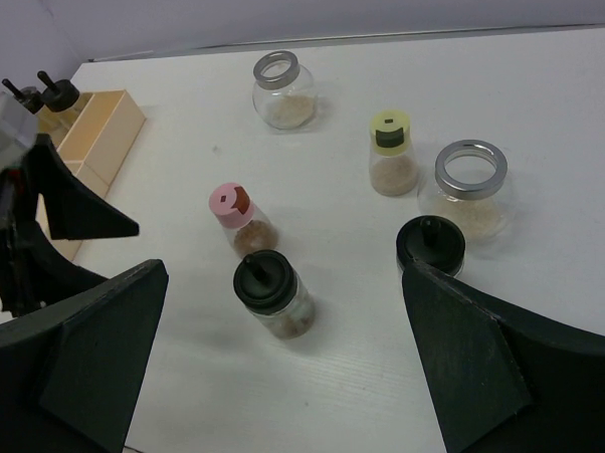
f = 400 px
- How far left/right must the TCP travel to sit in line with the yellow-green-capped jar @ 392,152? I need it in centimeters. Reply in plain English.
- The lateral move that lines the hand up with the yellow-green-capped jar @ 392,152 is 12.8 centimeters right.
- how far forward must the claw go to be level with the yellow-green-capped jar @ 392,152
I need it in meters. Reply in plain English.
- The forward distance from the fingertips along the approach axis to the yellow-green-capped jar @ 392,152 is 0.277 meters.
